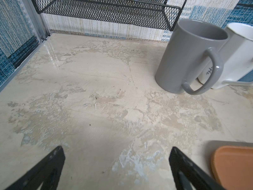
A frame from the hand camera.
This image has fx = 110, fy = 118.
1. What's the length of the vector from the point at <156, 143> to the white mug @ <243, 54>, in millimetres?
About 205 mm.
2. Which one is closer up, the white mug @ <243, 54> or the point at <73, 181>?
The point at <73, 181>.
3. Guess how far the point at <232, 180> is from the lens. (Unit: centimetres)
About 16 cm.
